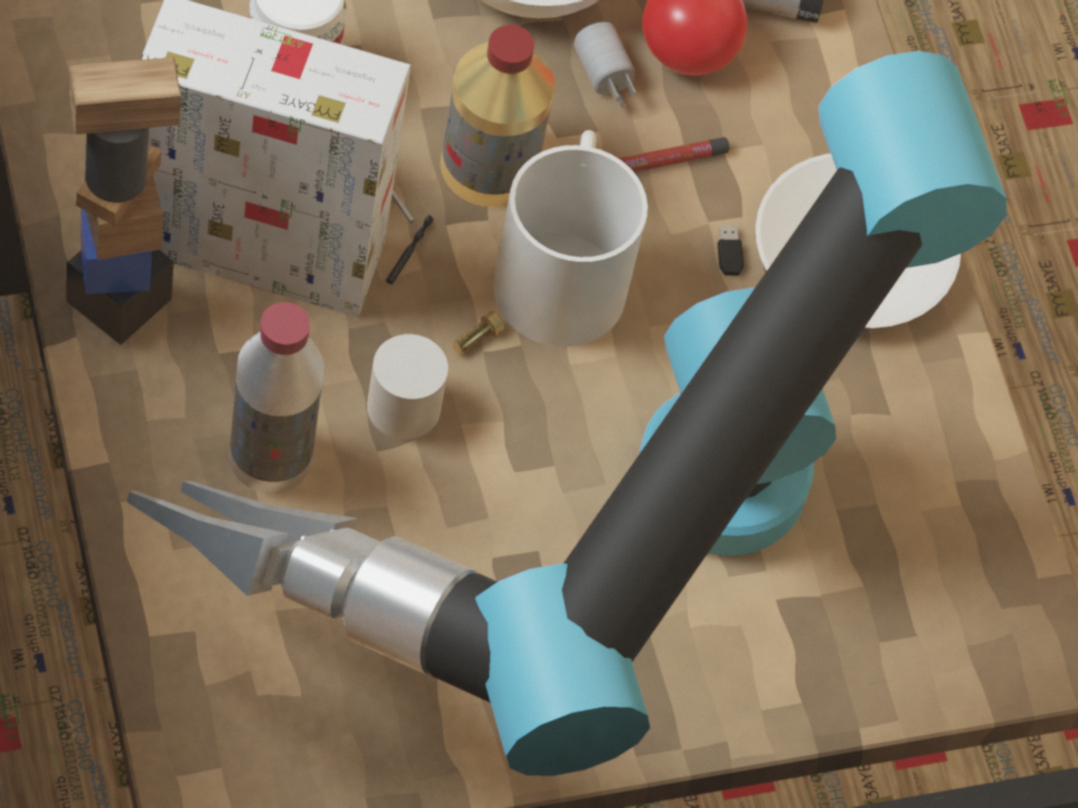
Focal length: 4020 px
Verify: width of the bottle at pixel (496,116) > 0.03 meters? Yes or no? yes
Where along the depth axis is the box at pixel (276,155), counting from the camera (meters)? It's roughly 2.5 meters from the lens.
